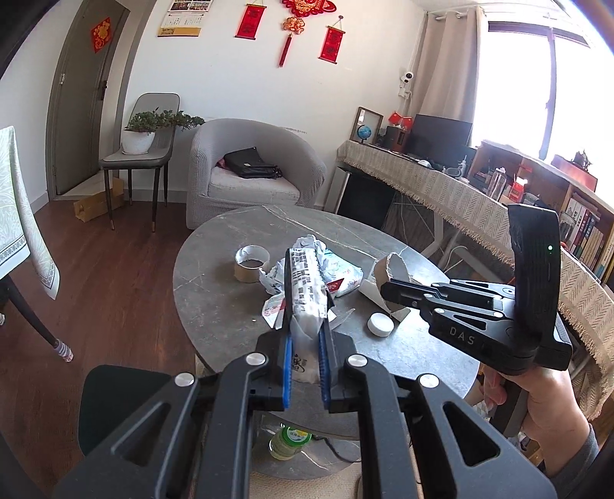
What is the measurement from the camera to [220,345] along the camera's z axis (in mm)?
190

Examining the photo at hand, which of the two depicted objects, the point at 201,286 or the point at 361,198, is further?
the point at 361,198

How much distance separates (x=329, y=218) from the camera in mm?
530

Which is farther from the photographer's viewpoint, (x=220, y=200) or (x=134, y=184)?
(x=134, y=184)

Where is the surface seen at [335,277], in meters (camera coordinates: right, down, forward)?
(0.039, 0.029, 0.295)

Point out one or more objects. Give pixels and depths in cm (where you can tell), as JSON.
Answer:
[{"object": "tape roll", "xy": [251, 262]}, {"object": "small white lid", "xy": [380, 325], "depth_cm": 25.2}, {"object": "black-and-white tissue pack", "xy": [307, 292], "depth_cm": 10.4}]

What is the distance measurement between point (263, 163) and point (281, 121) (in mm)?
444

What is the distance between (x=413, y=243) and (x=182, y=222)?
1611 mm

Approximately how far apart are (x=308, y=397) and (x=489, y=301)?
17.3cm

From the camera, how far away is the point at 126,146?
969mm

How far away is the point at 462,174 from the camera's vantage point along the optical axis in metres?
1.032

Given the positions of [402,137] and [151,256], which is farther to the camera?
[402,137]

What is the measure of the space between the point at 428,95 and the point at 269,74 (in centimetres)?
123.0

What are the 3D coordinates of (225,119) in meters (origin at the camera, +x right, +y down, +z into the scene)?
(-0.513, -0.875, 1.288)

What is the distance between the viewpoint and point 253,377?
0.072 m

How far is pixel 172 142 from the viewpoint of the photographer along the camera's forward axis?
1227 millimetres

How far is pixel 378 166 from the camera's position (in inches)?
53.58

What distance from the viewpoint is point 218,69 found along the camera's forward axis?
114.7cm
